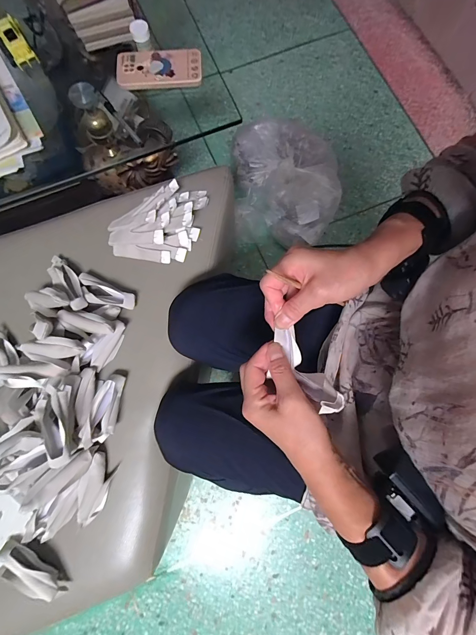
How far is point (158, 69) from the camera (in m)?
0.55
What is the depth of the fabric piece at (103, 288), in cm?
49.9
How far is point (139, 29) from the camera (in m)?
0.54
